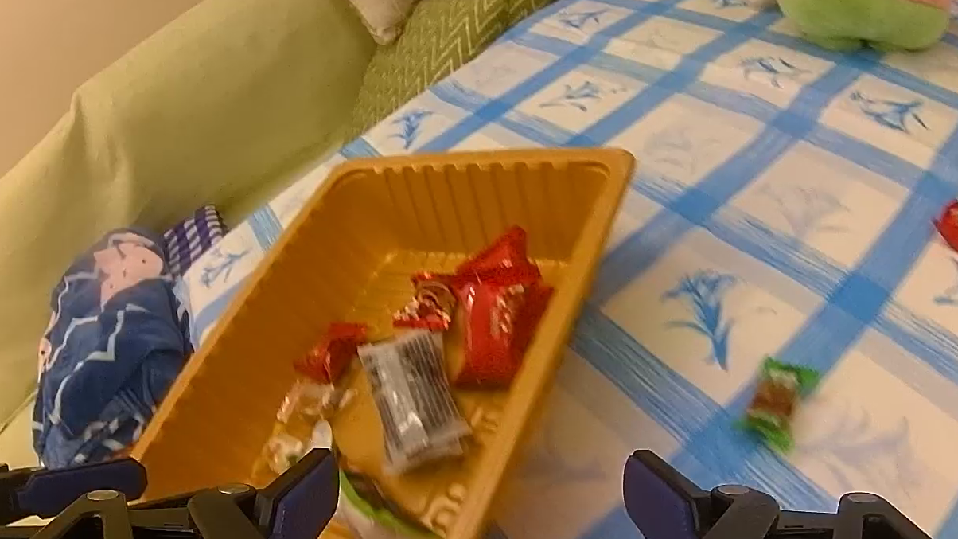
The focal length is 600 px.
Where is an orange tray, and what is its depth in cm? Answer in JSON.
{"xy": [383, 221], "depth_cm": 40.5}
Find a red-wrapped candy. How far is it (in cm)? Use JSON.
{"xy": [334, 350], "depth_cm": 35.1}
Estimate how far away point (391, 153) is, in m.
0.522
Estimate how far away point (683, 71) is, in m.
0.448
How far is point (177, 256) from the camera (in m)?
1.046
